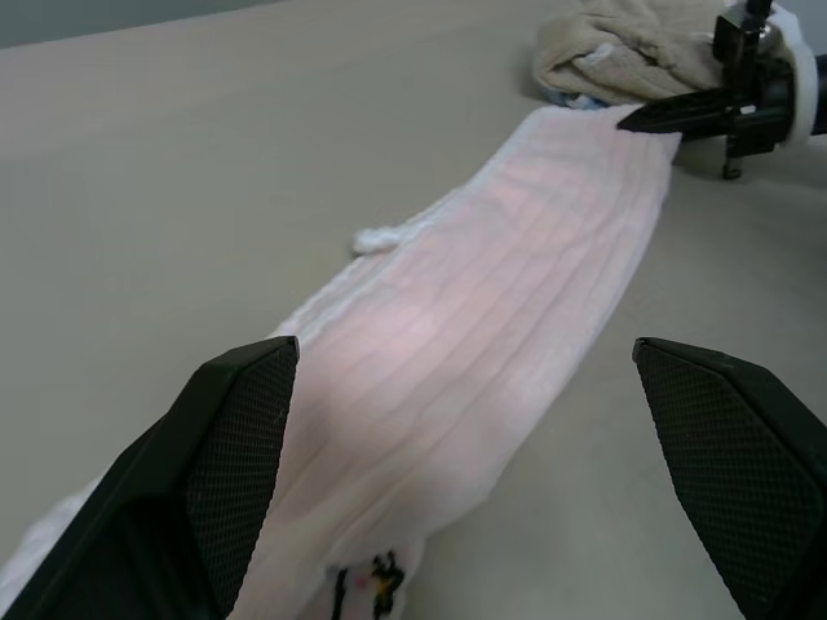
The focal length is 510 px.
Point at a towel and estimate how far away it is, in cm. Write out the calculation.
Pixel: (443, 342)
Endpoints: (327, 287), (530, 430)
Apparent size = √((530 - 327)² + (430 - 287)²) = 248 px
Real size ≈ 11.2 cm
Distance = focal length × real size / apparent size = 510 × 11.2 / 248 = 23.0 cm
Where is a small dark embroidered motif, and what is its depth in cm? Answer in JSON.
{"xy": [385, 574], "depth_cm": 16.4}
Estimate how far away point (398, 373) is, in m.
0.21
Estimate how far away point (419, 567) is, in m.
0.17
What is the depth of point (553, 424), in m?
0.22
